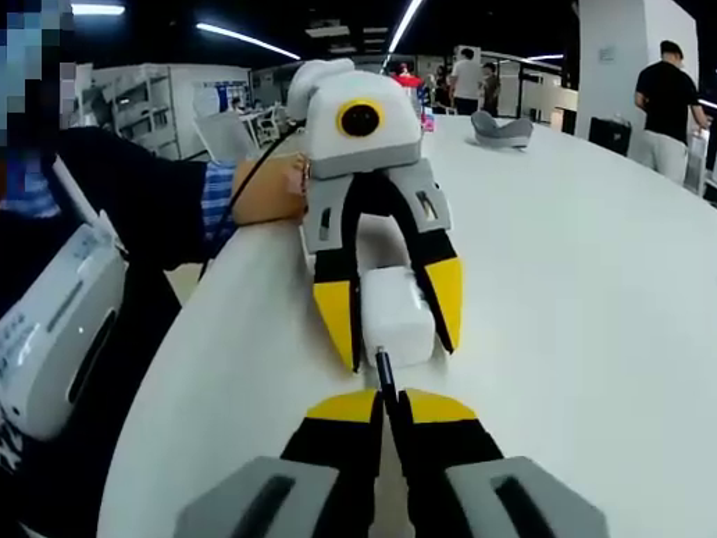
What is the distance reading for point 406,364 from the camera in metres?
0.157

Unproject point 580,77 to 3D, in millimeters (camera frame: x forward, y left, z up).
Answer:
(2014, -2386, 2144)

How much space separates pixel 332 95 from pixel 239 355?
0.172 metres

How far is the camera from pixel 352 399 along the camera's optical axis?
10.2 centimetres

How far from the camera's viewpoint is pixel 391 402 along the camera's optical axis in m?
0.117

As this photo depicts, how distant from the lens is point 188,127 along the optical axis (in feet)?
13.602

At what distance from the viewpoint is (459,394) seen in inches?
5.48

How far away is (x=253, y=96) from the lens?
546.8 centimetres

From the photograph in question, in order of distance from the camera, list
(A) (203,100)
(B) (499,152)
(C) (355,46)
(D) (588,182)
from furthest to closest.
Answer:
(C) (355,46) > (A) (203,100) > (B) (499,152) > (D) (588,182)

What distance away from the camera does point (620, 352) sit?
0.437 ft

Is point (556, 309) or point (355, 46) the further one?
point (355, 46)

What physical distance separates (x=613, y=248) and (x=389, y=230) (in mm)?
259

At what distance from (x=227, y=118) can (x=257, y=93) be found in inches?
216.60

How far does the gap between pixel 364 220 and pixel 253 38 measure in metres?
6.171

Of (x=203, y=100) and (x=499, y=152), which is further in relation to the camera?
(x=203, y=100)

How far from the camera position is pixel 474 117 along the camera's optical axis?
671mm

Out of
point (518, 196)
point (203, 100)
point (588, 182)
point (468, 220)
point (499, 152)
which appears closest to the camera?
point (468, 220)

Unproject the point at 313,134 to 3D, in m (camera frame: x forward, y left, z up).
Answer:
(0.167, 0.029, 0.083)

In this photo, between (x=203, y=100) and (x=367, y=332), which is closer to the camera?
(x=367, y=332)

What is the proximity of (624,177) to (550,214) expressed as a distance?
49.2 cm

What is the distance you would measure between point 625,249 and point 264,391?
37.6cm

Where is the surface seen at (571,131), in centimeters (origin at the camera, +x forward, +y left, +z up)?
(262.9, -259.7, 171.8)

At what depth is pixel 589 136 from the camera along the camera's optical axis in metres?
1.930
